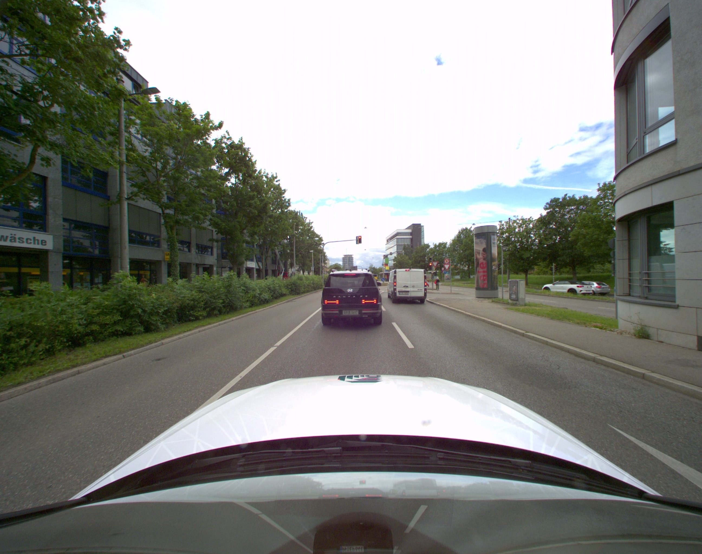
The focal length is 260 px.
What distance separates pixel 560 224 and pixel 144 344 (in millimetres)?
45412

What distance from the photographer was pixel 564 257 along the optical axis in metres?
35.2

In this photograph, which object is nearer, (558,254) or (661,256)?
(661,256)

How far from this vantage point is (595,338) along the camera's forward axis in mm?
5745

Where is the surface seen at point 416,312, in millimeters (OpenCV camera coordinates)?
(2489, 1514, 10783)

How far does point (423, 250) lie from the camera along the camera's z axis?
6886 cm

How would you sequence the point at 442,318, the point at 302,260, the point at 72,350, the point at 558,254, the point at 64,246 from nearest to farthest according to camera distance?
the point at 72,350, the point at 442,318, the point at 64,246, the point at 558,254, the point at 302,260

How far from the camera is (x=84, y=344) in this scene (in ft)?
18.5

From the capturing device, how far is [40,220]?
1284cm

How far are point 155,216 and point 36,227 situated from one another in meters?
7.82

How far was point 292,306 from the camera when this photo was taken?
14.6 meters

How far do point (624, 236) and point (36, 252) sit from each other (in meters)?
24.0

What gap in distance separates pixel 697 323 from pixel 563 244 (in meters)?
38.2

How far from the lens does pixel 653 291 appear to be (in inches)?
228

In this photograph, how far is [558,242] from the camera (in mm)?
36127

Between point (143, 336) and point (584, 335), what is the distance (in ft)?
35.2

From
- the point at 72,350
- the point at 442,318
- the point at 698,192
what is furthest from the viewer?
the point at 442,318

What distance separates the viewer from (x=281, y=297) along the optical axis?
750 inches

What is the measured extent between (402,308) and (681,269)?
27.9 feet

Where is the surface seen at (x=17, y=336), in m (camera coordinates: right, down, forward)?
(-5.74, 1.01, 4.45)

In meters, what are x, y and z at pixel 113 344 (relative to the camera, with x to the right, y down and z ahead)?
(-5.39, 1.52, 5.84)

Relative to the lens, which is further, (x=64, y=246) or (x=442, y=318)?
(x=64, y=246)

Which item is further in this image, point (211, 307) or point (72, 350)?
point (211, 307)
